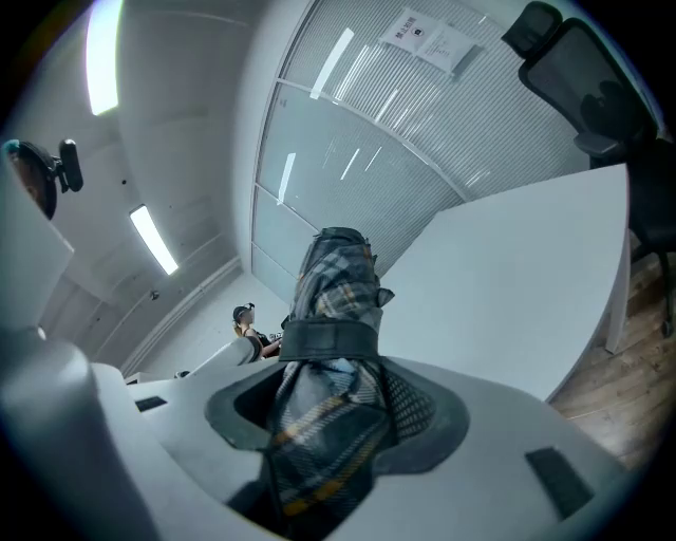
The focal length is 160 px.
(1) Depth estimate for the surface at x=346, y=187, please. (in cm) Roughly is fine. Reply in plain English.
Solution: In this image, the depth of the surface at x=346, y=187 is roughly 115 centimeters.
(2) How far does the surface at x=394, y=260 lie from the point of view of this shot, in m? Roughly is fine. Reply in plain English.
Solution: The distance between the lens and the surface at x=394, y=260 is 1.36 meters.
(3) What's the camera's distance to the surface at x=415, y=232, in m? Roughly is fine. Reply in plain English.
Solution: From where the picture was taken, the surface at x=415, y=232 is about 1.12 meters away.
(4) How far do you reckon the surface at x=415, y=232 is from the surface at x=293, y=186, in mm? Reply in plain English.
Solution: A string stretched from the surface at x=415, y=232 to the surface at x=293, y=186 would measure 1148 millimeters.
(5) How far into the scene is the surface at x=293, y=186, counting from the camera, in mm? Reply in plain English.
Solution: From the lens, the surface at x=293, y=186 is about 1352 millimeters away.
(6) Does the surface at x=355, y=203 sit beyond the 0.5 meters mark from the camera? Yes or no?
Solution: yes
